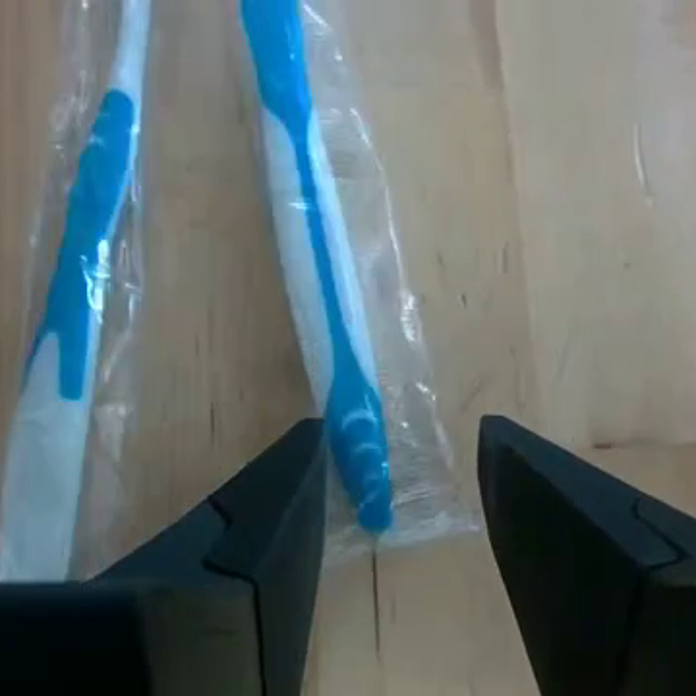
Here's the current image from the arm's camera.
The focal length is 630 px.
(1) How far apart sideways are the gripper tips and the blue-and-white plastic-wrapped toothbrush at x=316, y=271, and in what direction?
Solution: Left 1.7 cm
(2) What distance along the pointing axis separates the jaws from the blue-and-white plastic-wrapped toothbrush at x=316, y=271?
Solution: 1.7 cm
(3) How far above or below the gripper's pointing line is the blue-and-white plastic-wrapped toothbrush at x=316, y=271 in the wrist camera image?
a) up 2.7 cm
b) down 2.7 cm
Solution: a)
